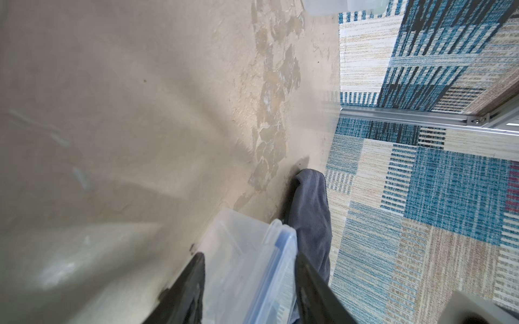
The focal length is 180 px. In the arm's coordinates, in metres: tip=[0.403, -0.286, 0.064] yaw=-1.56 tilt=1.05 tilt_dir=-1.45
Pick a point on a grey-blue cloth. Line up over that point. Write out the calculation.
Grey-blue cloth: pixel (309, 211)
Spot straight below the gripper: (251, 259)
Gap right in the image: about 0.178 m
Gap up in the image: about -0.088 m, ignoring height (the point only appears above the landing spot because of the viewpoint)
Image right, in the arm's axes = (cos(yaw), sin(yaw)) = (cos(-1.56), sin(-1.56)) = (0.011, -1.000)
Image up, in the arm's axes = (-sin(yaw), cos(yaw)) = (1.000, 0.011)
Move = gap right * image right + gap up * image up = 0.178 * (0.011, -1.000) + (-0.088) * (1.000, 0.011) = (-0.086, -0.179) m
Target = tip + move = (0.403, -0.286) + (-0.086, -0.179) = (0.317, -0.465) m
Length of the move = sqrt((-0.086)^2 + (-0.179)^2) = 0.199 m
Lined up already (within 0.02 m)? 0.199 >= 0.02, so no
